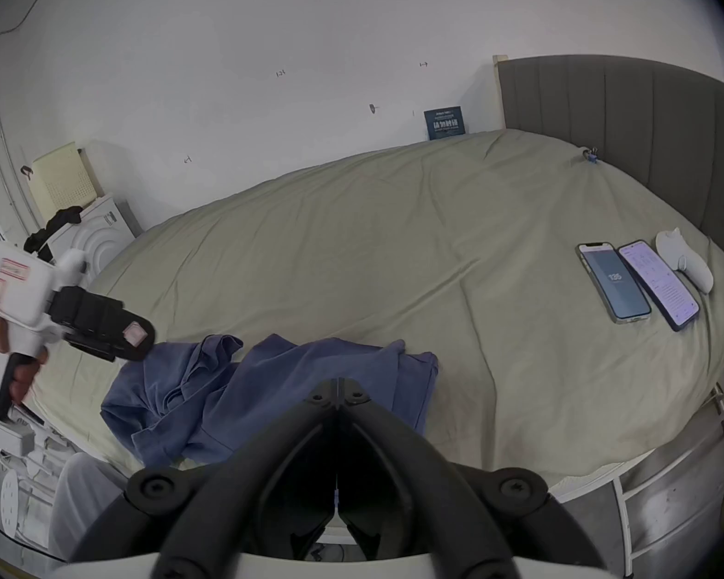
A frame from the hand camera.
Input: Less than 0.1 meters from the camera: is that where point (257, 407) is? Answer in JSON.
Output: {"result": false}
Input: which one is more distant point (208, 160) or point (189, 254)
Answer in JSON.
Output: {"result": "point (208, 160)"}
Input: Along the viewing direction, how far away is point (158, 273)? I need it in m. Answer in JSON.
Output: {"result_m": 0.597}
